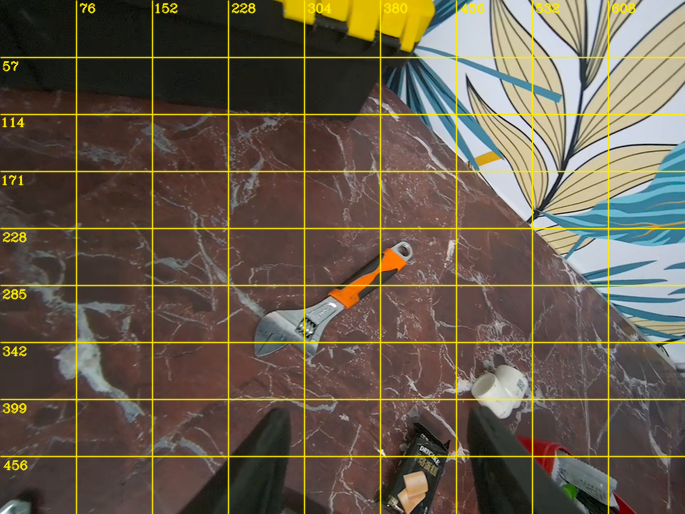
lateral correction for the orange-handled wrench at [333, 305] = left
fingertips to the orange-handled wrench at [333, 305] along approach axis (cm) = 17
